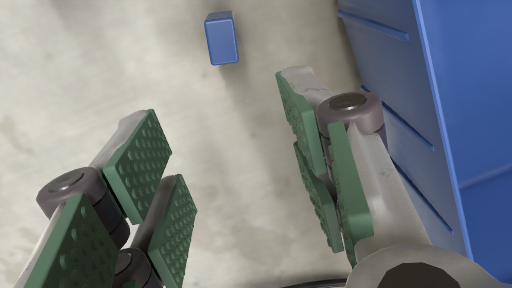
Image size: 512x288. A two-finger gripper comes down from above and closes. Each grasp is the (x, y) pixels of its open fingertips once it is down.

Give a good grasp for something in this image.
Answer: [[192, 37], [253, 31]]

